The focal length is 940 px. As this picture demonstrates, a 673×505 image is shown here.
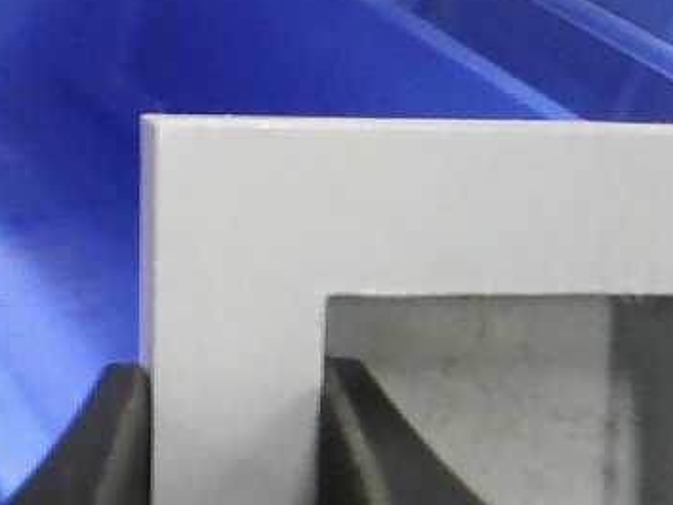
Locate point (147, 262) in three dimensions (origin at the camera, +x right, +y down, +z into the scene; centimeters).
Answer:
(-2.2, 0.1, 10.8)

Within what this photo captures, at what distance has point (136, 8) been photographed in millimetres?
694

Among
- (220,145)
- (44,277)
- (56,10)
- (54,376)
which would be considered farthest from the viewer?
(56,10)

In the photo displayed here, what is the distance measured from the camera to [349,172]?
0.343 ft

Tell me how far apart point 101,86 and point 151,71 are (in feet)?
0.131

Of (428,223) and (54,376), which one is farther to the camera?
(54,376)

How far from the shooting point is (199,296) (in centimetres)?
10.4

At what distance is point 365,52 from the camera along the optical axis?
54.9 centimetres

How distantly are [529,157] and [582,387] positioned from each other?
0.037m

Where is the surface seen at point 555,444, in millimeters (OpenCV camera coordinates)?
(29, 25, 131)

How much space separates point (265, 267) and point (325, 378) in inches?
0.65

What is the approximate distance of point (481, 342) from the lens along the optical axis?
127 millimetres

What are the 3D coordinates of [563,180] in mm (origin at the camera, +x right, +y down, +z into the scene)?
(26, -8, 111)

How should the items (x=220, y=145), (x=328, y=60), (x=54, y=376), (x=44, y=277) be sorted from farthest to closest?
(x=328, y=60)
(x=44, y=277)
(x=54, y=376)
(x=220, y=145)

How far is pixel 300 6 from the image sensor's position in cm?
57.9

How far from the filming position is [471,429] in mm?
129

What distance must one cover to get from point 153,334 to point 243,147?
23mm

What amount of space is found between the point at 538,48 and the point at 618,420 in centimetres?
57.3

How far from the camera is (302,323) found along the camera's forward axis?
4.18 inches

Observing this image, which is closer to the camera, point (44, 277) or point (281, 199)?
point (281, 199)

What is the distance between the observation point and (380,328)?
123 millimetres

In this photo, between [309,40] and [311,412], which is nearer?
[311,412]

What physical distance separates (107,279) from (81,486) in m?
0.456
